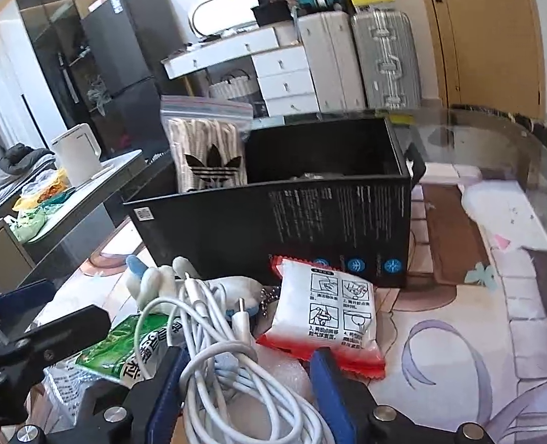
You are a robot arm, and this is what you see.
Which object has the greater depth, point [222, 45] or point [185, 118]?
point [222, 45]
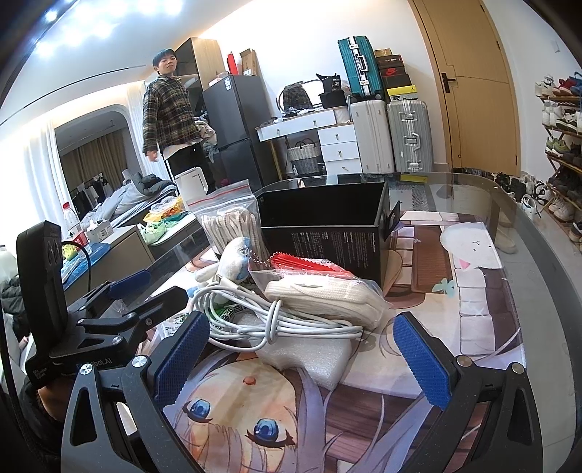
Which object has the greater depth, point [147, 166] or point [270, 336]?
point [147, 166]
